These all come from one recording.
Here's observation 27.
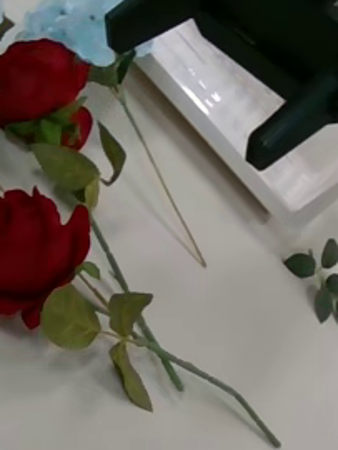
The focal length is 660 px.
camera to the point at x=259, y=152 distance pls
About 31.9 cm
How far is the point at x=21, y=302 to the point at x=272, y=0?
About 23.5 cm
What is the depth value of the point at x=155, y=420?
About 47.6 cm
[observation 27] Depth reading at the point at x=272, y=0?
About 34.1 cm
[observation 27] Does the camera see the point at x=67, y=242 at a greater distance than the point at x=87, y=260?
No
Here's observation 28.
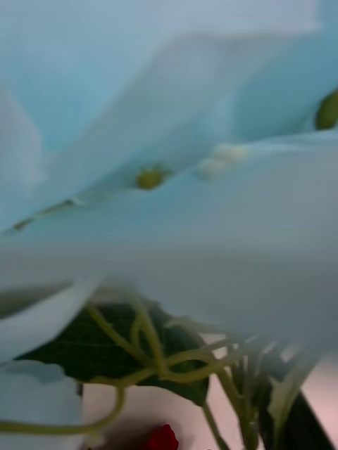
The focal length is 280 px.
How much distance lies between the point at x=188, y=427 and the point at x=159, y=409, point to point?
About 2.6 cm
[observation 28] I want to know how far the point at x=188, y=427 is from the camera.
About 15.2 cm
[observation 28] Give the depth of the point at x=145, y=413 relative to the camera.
About 13.8 cm
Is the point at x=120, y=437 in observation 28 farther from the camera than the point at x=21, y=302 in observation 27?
No
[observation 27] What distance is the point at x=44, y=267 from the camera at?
About 41.8 cm
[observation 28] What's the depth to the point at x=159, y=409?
About 14.1 cm
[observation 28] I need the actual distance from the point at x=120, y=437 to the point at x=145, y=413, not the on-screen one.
About 1.7 cm
